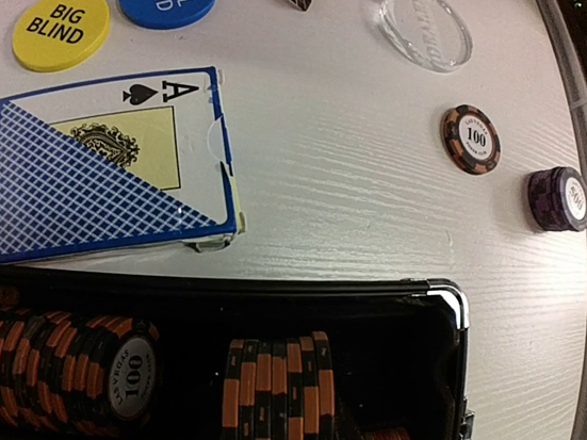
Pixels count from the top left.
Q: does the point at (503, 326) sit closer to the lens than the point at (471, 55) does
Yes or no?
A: yes
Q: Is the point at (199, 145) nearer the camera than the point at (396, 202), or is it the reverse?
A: the point at (199, 145)
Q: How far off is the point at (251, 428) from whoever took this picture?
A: about 7 centimetres
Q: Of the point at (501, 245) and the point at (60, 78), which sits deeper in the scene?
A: the point at (501, 245)
